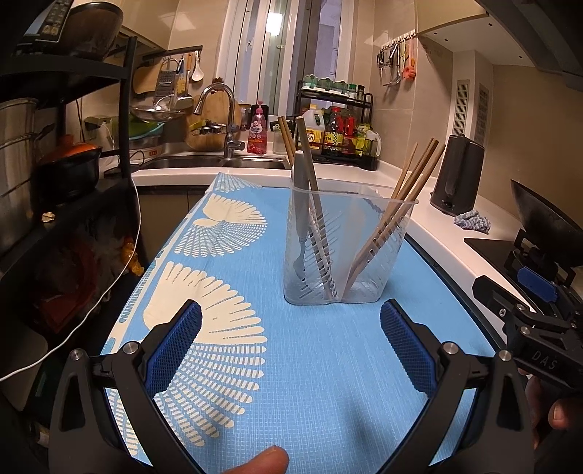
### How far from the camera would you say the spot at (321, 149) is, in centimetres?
about 102.0 centimetres

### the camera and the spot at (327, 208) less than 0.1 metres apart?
no

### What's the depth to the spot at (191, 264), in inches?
about 12.2 inches

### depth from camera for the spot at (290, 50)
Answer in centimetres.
about 97.1 centimetres

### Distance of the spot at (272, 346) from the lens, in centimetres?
about 21.7 centimetres

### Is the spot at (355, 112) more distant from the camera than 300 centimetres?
no

